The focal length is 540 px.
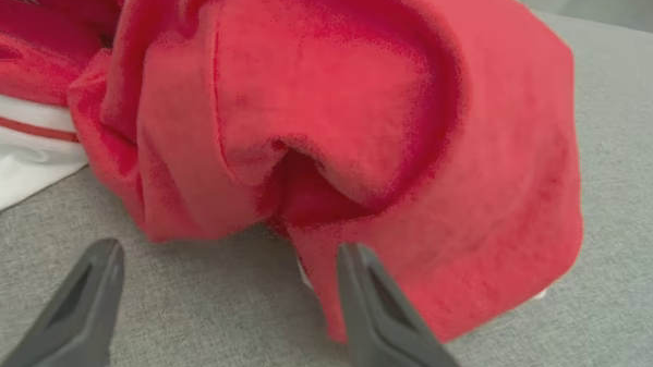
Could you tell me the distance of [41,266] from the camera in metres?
0.138

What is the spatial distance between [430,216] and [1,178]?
125 millimetres

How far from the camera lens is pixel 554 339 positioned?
0.589 feet

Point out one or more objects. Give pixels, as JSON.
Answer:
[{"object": "clothing", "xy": [295, 73]}]

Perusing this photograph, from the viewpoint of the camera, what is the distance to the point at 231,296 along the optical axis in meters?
0.145

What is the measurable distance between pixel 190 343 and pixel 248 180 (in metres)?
0.049

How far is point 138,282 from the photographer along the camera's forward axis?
0.461 feet

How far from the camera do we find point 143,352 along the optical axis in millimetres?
127

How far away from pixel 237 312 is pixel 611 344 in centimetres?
12.3

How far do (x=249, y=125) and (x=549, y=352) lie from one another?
12.3 cm

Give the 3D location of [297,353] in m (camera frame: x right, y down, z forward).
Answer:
(-0.007, 0.045, 0.140)

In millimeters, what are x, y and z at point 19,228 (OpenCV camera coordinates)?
(-91, 13, 145)

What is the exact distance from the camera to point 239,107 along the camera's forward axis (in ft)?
0.350

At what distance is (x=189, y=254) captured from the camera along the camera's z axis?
0.493 feet

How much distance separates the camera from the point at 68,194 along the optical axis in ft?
0.510
